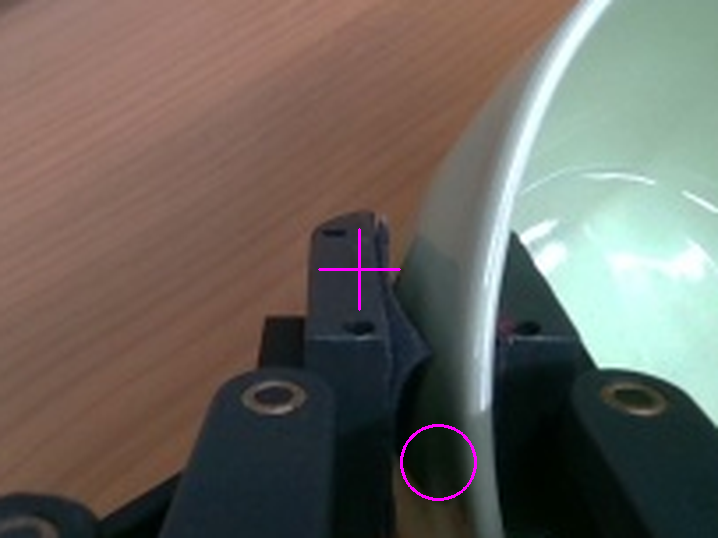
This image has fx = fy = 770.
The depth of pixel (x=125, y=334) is 13.0 centimeters.
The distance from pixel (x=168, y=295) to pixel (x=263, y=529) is 8.3 centimeters.
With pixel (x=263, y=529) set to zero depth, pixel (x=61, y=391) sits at 6.9 centimeters.
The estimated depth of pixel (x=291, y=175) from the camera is 14.5 centimeters.
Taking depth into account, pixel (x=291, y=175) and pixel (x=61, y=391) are 5.6 centimeters apart.
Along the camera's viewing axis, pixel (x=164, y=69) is 14.1 centimeters out.
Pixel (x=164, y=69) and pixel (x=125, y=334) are 5.0 centimeters apart.
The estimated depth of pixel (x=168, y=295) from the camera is 13.4 centimeters.
